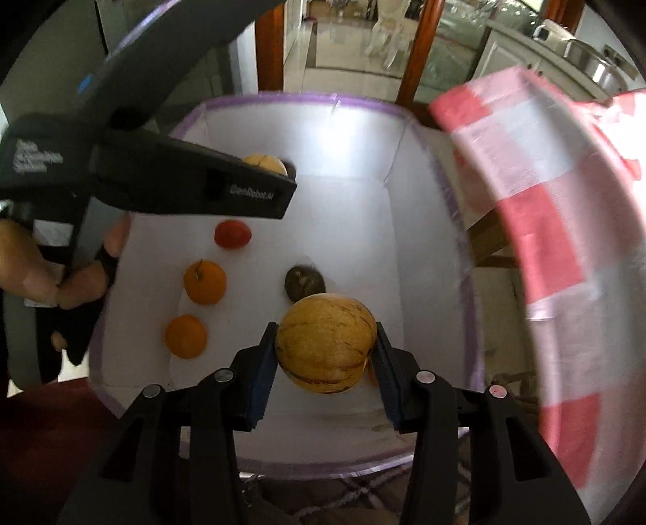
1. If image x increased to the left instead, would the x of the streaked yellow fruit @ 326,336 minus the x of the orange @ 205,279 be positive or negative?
negative
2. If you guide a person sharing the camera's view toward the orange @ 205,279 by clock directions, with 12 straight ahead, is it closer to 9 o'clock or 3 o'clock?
9 o'clock
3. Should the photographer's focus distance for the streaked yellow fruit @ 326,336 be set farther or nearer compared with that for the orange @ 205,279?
nearer
